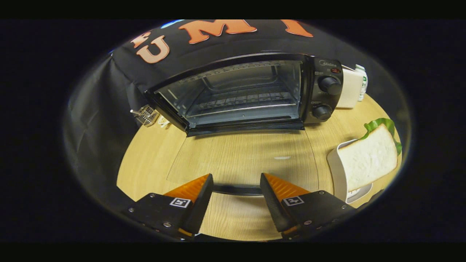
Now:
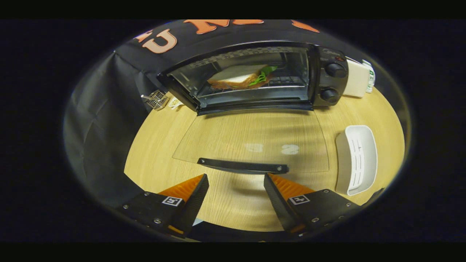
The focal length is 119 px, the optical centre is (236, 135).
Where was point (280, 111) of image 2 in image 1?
[270, 131]
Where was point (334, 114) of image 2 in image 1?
[325, 129]
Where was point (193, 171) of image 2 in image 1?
hidden
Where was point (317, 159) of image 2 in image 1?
[310, 178]
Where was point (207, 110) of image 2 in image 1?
[196, 131]
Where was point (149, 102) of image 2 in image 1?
[139, 117]
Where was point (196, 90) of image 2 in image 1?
[185, 109]
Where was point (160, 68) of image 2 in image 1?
[150, 80]
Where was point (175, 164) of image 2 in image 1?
[166, 184]
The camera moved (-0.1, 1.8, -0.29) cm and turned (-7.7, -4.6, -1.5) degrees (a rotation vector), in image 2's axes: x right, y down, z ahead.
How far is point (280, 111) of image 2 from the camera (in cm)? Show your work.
In image 1: (270, 131)
Lens distortion: too large to triangulate
Depth by eye ≈ 24.5 cm
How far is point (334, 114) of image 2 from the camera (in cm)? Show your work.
In image 1: (325, 129)
Lens distortion: too large to triangulate
Depth by eye ≈ 19.2 cm
